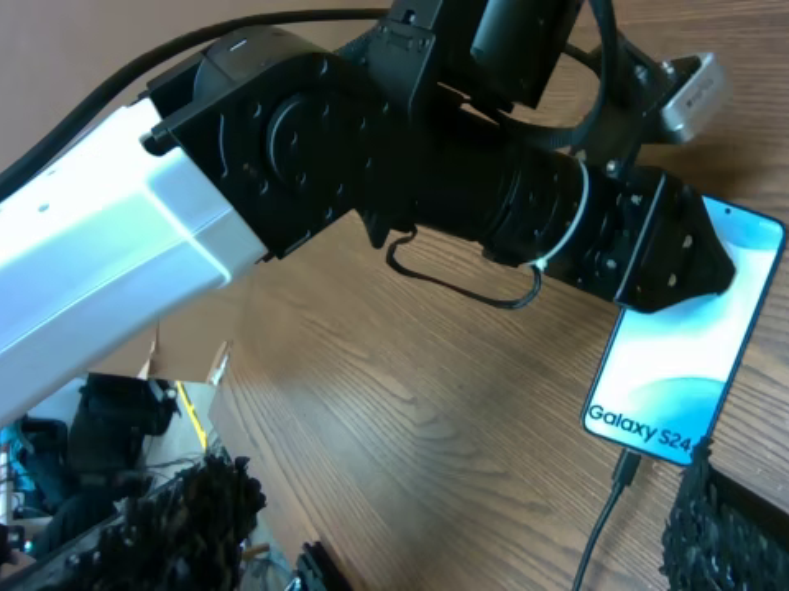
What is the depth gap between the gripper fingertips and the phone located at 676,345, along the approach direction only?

approx. 21.9 centimetres

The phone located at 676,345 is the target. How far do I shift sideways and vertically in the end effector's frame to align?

right: 13.1 centimetres, down: 9.7 centimetres

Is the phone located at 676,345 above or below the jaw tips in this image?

above

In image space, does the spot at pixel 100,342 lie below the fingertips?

no

